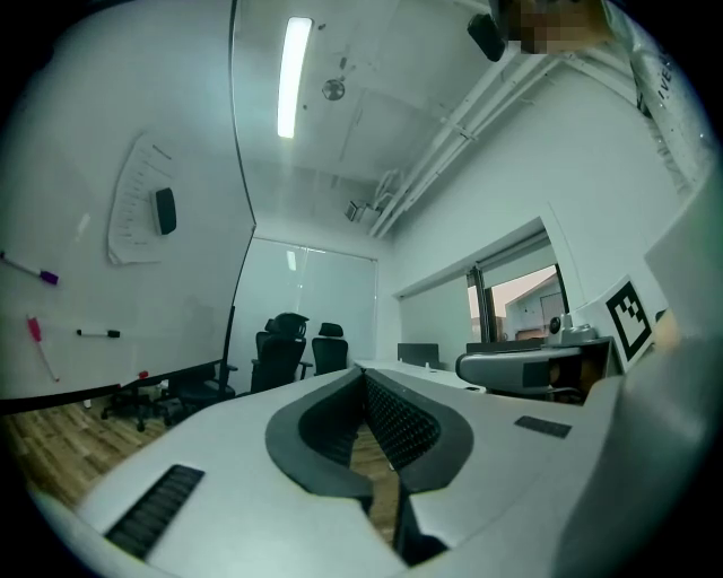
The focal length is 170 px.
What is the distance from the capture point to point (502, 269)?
1276 millimetres

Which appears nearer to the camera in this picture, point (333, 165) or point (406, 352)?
point (406, 352)

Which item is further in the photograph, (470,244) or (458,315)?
(458,315)

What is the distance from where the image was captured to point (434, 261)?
6.373ft

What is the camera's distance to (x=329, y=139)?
1.990 meters

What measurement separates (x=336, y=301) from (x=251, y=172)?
8.784ft

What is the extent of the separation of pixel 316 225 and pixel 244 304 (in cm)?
162.6

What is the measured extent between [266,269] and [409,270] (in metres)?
2.059

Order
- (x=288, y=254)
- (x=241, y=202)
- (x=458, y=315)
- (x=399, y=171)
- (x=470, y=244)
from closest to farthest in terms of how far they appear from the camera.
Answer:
(x=241, y=202), (x=470, y=244), (x=458, y=315), (x=399, y=171), (x=288, y=254)

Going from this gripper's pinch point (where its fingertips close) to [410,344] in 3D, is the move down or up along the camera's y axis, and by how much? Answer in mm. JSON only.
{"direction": "down", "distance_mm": 658}

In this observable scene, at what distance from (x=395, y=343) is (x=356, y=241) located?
181.7cm

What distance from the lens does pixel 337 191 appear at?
289.0cm

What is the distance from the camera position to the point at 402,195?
200.2 cm

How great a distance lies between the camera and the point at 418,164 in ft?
5.286

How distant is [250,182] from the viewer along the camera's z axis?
7.630 ft

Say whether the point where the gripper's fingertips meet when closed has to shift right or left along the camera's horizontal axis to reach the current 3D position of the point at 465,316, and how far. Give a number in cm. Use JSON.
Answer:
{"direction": "right", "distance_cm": 112.0}

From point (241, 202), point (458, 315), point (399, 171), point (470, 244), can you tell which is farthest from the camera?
point (399, 171)

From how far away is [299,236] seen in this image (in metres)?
2.513

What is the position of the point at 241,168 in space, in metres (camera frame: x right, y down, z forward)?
(-0.559, -0.569, 0.618)

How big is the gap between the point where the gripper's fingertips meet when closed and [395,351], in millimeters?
2703

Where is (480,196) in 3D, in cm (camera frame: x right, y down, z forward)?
(117.8, -88.4, 133.2)

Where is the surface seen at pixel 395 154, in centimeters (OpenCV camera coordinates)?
(55.1, -199.9, 213.0)

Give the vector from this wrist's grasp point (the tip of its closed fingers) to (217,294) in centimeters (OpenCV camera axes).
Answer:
(-69.1, -2.4, 57.8)

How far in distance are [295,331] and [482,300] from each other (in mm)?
1679

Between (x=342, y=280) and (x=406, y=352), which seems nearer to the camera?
(x=406, y=352)

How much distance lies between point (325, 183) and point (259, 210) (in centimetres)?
128.6

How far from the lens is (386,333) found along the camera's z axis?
2.602m
